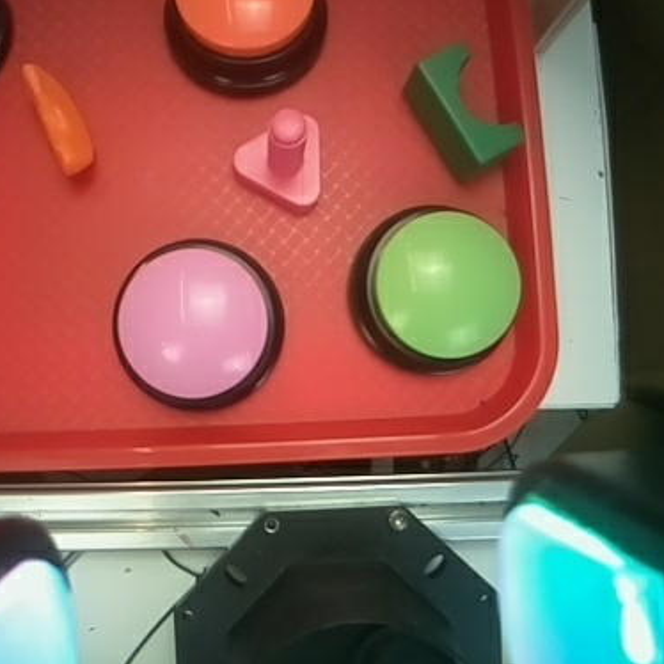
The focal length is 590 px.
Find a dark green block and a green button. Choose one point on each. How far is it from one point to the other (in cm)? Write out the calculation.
Dark green block: at (460, 114), depth: about 28.9 cm
Green button: at (442, 283), depth: about 27.4 cm
Offset across the image: about 8.7 cm
Depth offset = 28.9 - 27.4 = 1.5 cm
Straight-line distance = sqrt(offset across the image^2 + depth offset^2) = sqrt(8.7^2 + 1.5^2) = 8.8 cm
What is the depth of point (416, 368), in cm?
29.6
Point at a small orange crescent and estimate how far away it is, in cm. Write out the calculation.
Position in the image: (63, 119)
Opposite edges: (38, 66), (83, 170)
Apparent size = sqrt((83 - 38)^2 + (170 - 66)^2) = 113 px
Physical size: about 5.8 cm
Distance from the camera = focal length * physical size / apparent size = 590 * 5.8 / 113 = 30.3 cm
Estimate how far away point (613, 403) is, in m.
0.304
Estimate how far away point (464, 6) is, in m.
0.317
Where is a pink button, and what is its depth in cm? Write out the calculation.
Position in the image: (199, 324)
Opposite edges: (114, 325), (281, 325)
Apparent size = 281 - 114 = 167 px
Physical size: about 7.6 cm
Distance from the camera = focal length * physical size / apparent size = 590 * 7.6 / 167 = 26.9 cm
